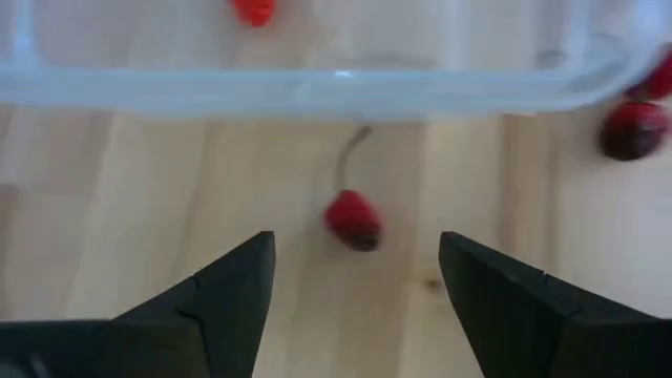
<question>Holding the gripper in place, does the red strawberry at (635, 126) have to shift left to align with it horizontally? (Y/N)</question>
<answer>Y</answer>
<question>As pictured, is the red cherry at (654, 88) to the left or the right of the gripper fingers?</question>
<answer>right</answer>
